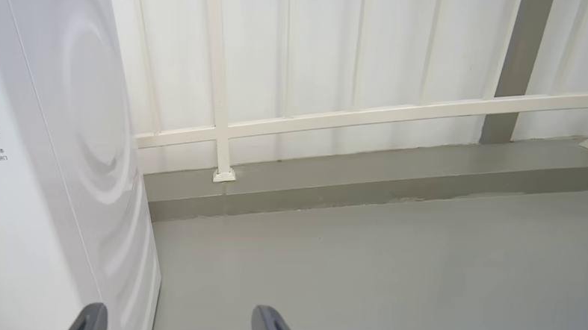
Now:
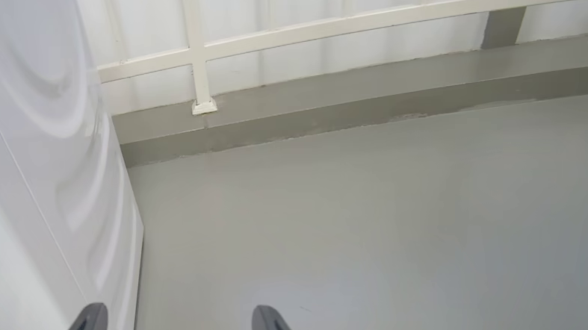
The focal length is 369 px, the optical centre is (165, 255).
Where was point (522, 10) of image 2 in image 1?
[515, 115]
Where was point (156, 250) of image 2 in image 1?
[170, 299]
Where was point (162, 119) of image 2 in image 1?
[186, 183]
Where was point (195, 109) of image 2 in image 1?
[216, 177]
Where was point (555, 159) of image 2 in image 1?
[536, 250]
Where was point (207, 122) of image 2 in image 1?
[225, 190]
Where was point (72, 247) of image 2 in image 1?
[106, 291]
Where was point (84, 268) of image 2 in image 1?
[112, 309]
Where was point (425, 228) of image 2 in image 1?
[411, 303]
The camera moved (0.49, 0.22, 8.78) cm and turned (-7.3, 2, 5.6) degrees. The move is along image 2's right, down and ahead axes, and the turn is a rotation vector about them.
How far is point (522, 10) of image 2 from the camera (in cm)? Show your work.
Same point in image 1: (515, 115)
Lens distortion: too large to triangulate
Depth by eye ~ 81.8 cm
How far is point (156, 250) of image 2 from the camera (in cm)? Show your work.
Same point in image 1: (170, 299)
Lens distortion: small
Corrected for the turn = (170, 299) rotated by (7.3, -2, -5.6) degrees = (159, 252)
Parallax in x = 159 - 156 = 3 px, too small to triangulate
Depth by eye ~ 66.4 cm
